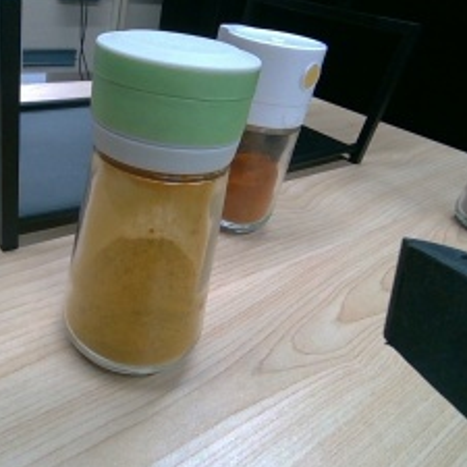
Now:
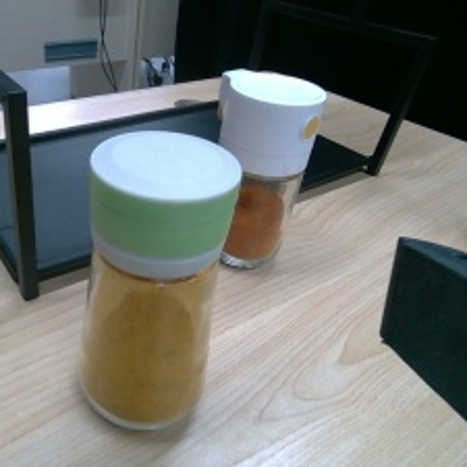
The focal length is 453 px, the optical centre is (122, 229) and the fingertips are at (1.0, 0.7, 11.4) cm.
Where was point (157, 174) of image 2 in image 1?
[170, 48]
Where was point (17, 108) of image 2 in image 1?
[10, 17]
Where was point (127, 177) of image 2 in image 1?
[137, 47]
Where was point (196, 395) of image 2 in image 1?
[193, 337]
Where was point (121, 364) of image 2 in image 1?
[116, 288]
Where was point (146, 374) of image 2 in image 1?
[144, 300]
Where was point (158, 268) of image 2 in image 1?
[168, 159]
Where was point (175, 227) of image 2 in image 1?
[192, 103]
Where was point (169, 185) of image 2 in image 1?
[185, 55]
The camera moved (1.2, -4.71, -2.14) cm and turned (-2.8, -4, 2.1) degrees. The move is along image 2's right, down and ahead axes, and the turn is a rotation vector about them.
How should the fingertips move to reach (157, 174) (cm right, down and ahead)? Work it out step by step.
Match in image 1: (170, 48)
Lens distortion: small
With the camera's turn undone = (170, 48) rotated by (2.8, 4, -2.1) degrees = (196, 18)
Disparity in y = 18 - 174 = -156 px
Pixels from centre = 18 - 229 = -211 px
Depth = (focal length * move down - pixels from centre * move ahead) / disparity = (453 * (-4.71) - (-211) * (-2.14)) / (-156) = (-2133.63 - 451.54) / (-156) = -2585.17 / (-156) = 16.6 cm
Right of the camera = (x - centre x) * depth / focal length = (157 - 122) * 16.6 / 453 = 1.3 cm
Down from the camera = (y - centre y) * depth / focal length = (174 - 229) * 16.6 / 453 = -2.0 cm
From the fingertips = (right, down, depth) - fingertips = (1.3, -2.0, 16.6) - (1.0, 0.7, 11.4) = (0.3, -2.7, 5.2) cm
Between the fingers? no
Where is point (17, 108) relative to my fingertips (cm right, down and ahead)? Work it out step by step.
Match in image 1: (10, 17)
Lens distortion: small
With the camera's turn undone = (10, 17) rotated by (2.8, 4, -2.1) degrees = (33, -3)
Disparity in y = -3 - 108 = -111 px
Pixels from centre = -3 - 229 = -232 px
Depth = (focal length * move down - pixels from centre * move ahead) / disparity = (453 * (-4.71) - (-232) * (-2.14)) / (-111) = (-2133.63 - 496.48) / (-111) = -2630.11 / (-111) = 23.7 cm
Right of the camera = (x - centre x) * depth / focal length = (17 - 122) * 23.7 / 453 = -5.5 cm
Down from the camera = (y - centre y) * depth / focal length = (108 - 229) * 23.7 / 453 = -6.3 cm
From the fingertips = (right, down, depth) - fingertips = (-5.5, -6.3, 23.7) - (1.0, 0.7, 11.4) = (-6.5, -7.0, 12.3) cm
Between the fingers? no
